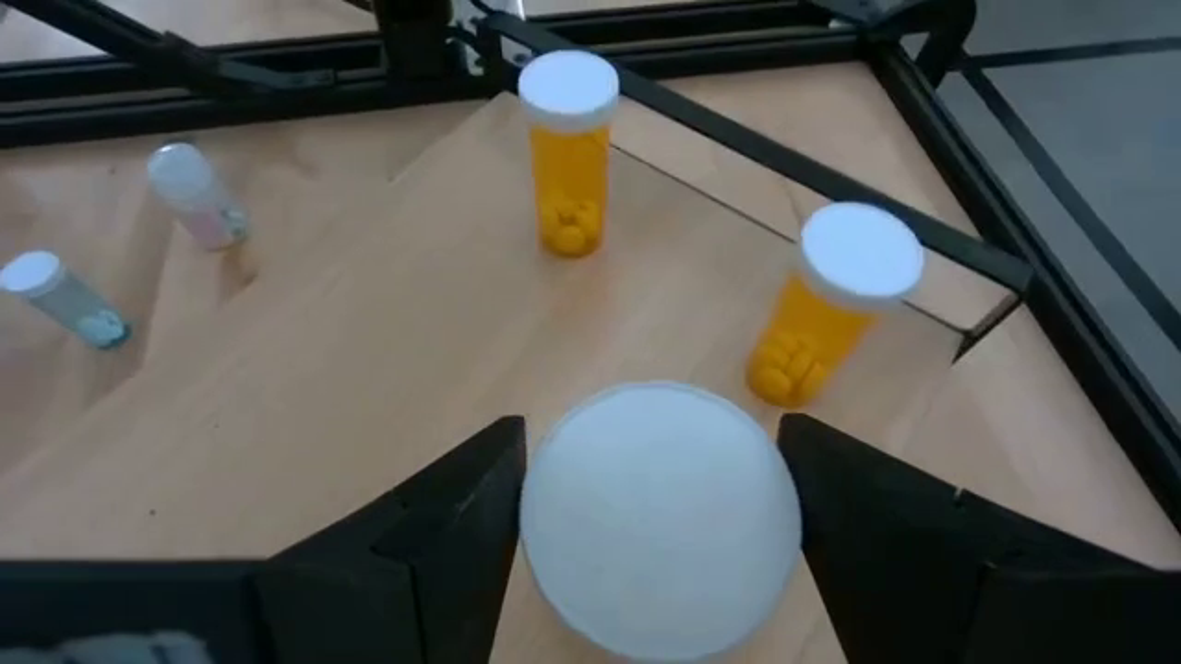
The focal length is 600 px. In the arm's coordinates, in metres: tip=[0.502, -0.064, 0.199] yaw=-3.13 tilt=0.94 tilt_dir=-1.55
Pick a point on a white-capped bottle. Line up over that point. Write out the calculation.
White-capped bottle: pixel (663, 487)
Going straight down, the gripper lands at: (650, 436)
Error right in the picture ≈ 0.000 m
Error up in the picture ≈ -0.014 m
Picture right, in the arm's axes = (cos(yaw), sin(yaw)) = (cos(-3.13), sin(-3.13)) = (-1.000, -0.012)
Picture up, in the arm's axes = (-sin(yaw), cos(yaw)) = (0.012, -1.000)
Move = error right * picture right + error up * picture up = 0.000 * (-1.000, -0.012) + (-0.014) * (0.012, -1.000) = (0.000, 0.014) m
Goal = tip + move = (0.502, -0.064) + (0.000, 0.014) = (0.502, -0.050) m
Distance to move = sqrt(0.000^2 + 0.014^2) = 0.014 m
Lined up before the move (within 0.02 m)? 0.014 < 0.02, so yes
